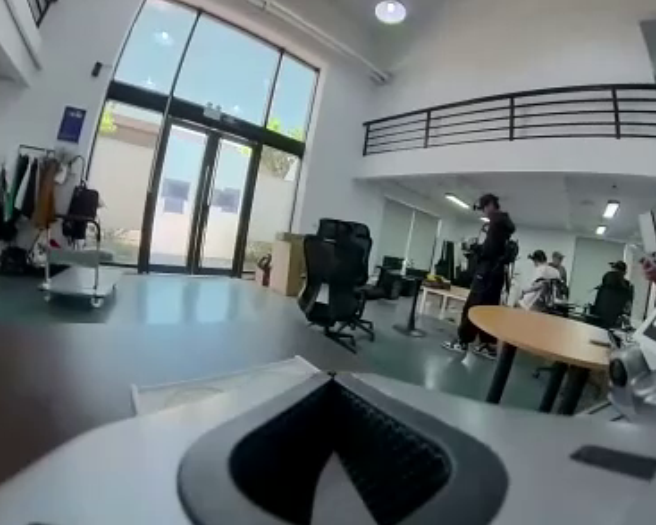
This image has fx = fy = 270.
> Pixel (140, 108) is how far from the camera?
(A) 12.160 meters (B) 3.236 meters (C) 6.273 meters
B
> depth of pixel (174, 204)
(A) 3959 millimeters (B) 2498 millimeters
A
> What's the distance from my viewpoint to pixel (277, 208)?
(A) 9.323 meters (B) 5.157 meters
B
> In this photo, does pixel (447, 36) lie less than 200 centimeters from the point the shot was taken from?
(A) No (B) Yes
A
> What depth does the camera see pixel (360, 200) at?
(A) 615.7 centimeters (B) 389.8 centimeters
A
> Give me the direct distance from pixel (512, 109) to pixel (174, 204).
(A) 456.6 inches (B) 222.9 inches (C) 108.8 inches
B
